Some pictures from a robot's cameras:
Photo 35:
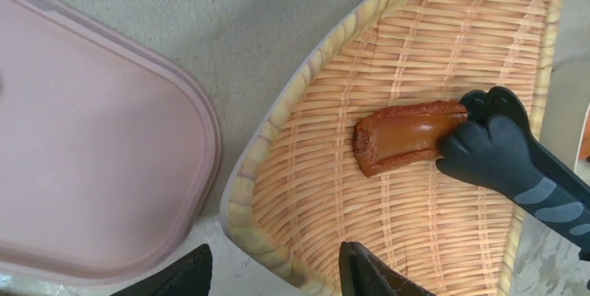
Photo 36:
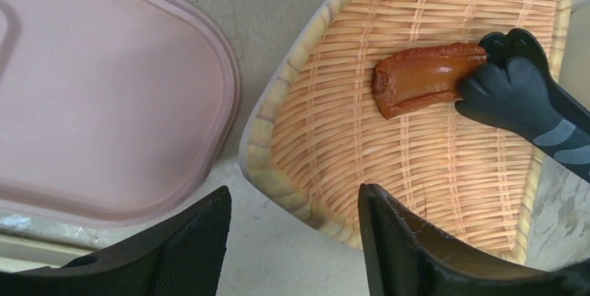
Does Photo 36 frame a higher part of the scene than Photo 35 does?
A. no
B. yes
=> A
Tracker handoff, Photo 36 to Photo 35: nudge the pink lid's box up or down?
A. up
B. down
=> B
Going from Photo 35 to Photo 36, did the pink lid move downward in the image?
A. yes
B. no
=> B
